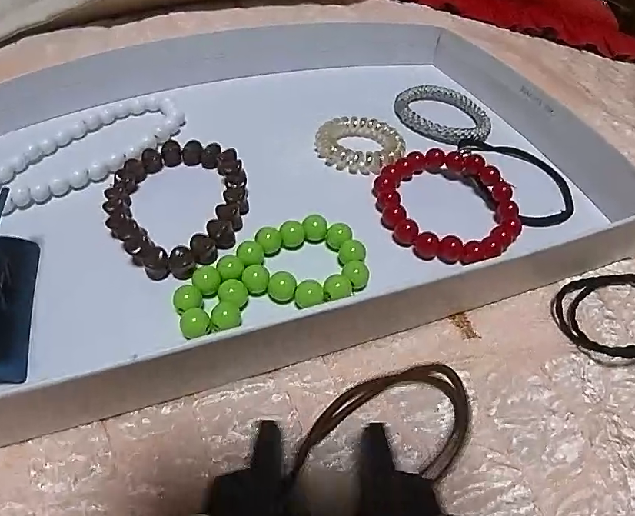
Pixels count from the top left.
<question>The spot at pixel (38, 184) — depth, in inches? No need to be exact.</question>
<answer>About 7 in.</answer>
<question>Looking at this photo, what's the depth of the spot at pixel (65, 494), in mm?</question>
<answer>Roughly 106 mm from the viewpoint.</answer>
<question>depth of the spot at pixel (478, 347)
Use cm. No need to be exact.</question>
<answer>Its depth is about 15 cm.</answer>
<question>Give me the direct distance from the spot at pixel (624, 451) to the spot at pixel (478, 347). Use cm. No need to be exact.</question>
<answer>About 6 cm apart.</answer>
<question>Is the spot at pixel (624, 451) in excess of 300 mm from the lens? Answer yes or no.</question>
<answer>no</answer>
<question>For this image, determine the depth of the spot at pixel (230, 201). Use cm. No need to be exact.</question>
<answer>That's 18 cm.</answer>
